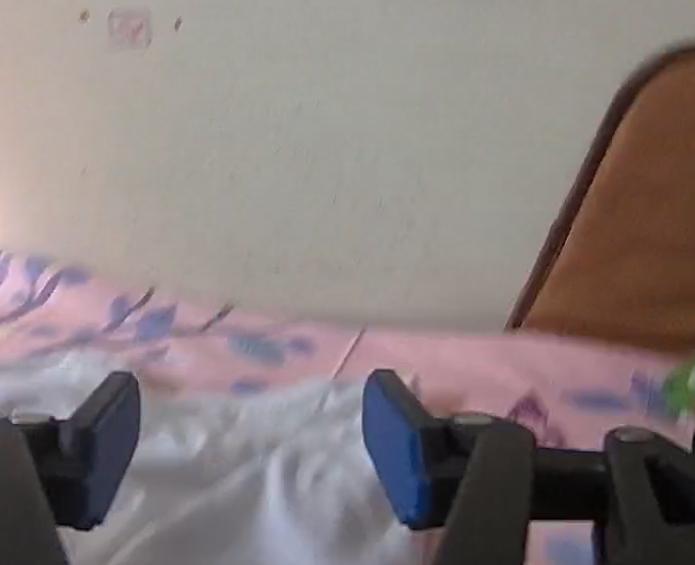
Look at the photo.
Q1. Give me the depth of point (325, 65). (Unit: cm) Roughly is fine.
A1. Point (325, 65) sits about 35 cm away.

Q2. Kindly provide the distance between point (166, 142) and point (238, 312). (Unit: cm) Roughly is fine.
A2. Roughly 10 cm.

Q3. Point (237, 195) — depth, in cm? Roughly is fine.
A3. Point (237, 195) sits about 39 cm away.

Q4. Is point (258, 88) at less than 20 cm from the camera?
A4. No

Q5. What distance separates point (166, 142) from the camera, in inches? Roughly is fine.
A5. It's about 16 in away.

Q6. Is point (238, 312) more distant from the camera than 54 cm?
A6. No

